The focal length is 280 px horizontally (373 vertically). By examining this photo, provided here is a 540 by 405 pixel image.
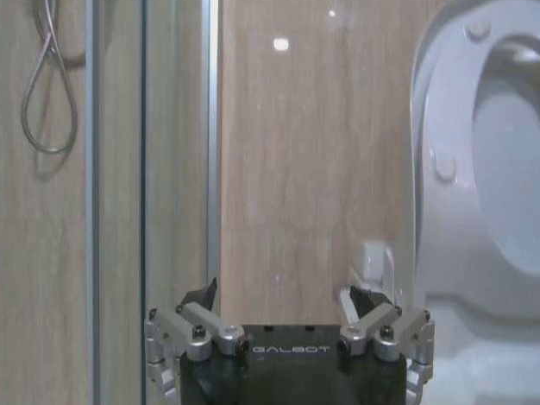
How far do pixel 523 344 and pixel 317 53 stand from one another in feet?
2.123

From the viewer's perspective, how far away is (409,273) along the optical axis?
442 mm

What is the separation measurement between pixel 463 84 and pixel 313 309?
49.8 centimetres

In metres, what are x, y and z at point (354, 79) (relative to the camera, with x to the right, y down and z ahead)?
(0.233, -0.257, 0.769)

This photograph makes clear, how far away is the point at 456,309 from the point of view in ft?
1.375

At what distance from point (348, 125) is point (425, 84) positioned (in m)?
0.285

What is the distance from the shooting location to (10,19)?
82.2cm

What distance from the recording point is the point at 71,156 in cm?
82.5

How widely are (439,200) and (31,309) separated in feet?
3.557

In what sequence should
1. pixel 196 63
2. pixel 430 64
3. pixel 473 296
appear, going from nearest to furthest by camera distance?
pixel 473 296 → pixel 430 64 → pixel 196 63

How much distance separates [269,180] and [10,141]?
2.557ft

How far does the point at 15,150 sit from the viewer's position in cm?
83.2

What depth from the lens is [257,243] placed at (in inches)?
29.81

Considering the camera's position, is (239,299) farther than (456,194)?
Yes

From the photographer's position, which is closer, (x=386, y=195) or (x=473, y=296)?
(x=473, y=296)

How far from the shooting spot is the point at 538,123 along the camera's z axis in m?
0.509

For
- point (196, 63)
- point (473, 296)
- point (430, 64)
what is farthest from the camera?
point (196, 63)

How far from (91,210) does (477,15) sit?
66.7 centimetres

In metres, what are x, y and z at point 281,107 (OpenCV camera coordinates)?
(0.030, -0.198, 0.778)

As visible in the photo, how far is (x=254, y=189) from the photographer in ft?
2.527

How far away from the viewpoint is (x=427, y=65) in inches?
19.64

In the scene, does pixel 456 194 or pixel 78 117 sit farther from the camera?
pixel 78 117

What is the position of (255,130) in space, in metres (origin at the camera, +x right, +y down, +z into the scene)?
(-0.042, -0.150, 0.779)
